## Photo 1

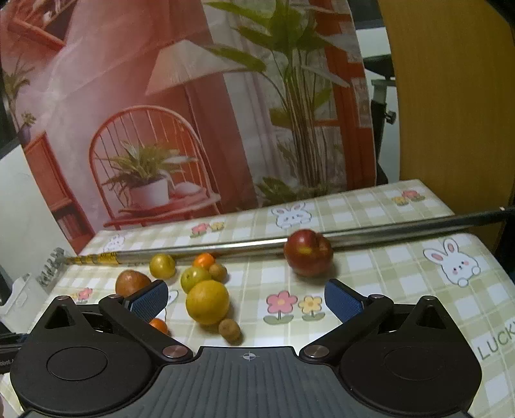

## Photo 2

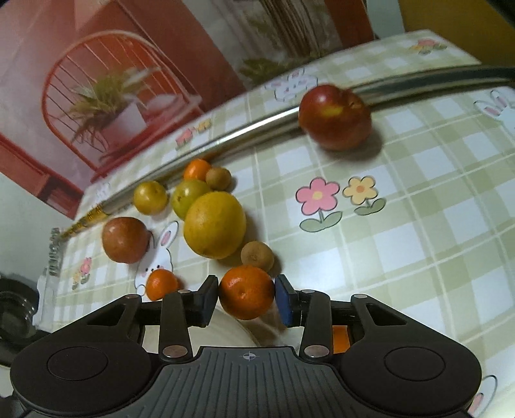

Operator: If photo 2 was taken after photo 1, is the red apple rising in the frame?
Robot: Yes.
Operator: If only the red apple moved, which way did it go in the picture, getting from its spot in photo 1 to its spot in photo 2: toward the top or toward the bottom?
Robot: Toward the top.
